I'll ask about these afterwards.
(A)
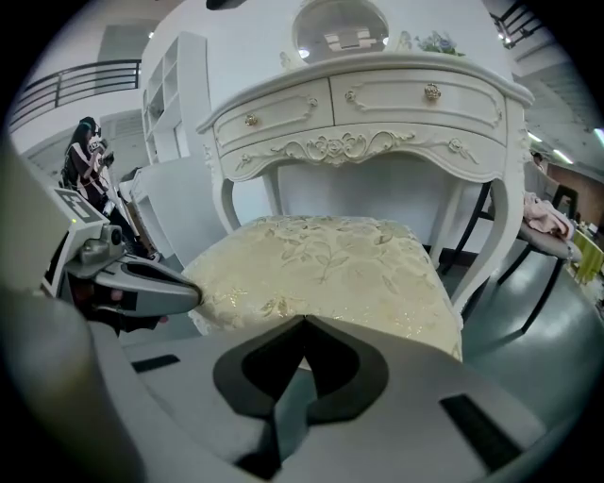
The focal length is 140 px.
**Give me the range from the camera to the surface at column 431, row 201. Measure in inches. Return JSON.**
{"answer_in": 22.4}

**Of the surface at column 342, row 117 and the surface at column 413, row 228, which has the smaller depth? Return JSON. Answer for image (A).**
{"answer": "surface at column 342, row 117"}

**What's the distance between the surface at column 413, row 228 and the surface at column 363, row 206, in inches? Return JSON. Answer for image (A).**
{"answer_in": 12.5}

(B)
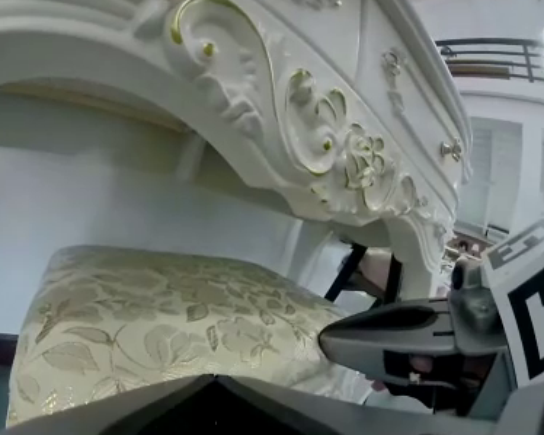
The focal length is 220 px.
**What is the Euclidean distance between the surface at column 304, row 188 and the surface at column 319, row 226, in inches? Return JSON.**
{"answer_in": 23.4}

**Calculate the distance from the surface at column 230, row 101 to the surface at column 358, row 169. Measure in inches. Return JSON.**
{"answer_in": 3.9}

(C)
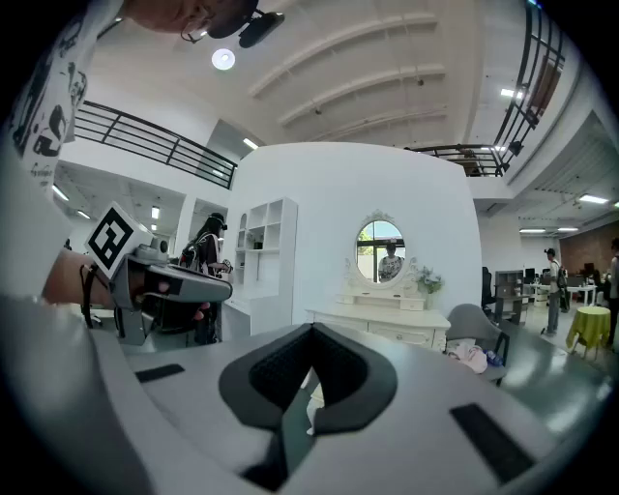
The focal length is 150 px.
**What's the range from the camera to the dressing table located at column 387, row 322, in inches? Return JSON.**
{"answer_in": 31.1}

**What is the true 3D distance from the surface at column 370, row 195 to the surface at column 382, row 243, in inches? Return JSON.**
{"answer_in": 20.1}

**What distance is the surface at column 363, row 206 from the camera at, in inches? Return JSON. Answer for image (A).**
{"answer_in": 29.7}

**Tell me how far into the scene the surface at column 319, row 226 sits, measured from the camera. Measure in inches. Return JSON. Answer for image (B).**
{"answer_in": 28.1}

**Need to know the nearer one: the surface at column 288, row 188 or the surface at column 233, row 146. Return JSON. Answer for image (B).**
{"answer": "surface at column 233, row 146"}

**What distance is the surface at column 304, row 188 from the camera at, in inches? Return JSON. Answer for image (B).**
{"answer_in": 5.2}

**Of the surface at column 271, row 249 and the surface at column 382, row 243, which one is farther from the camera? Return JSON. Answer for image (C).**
{"answer": "surface at column 271, row 249"}

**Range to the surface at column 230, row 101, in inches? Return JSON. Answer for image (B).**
{"answer_in": 3.5}

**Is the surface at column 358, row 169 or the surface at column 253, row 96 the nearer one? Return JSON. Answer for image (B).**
{"answer": "surface at column 253, row 96"}

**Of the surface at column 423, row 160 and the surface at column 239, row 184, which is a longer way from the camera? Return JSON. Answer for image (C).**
{"answer": "surface at column 239, row 184"}

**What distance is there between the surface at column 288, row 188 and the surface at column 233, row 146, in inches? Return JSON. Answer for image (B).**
{"answer_in": 1.6}

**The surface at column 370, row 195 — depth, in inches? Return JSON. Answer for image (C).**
{"answer_in": 53.7}

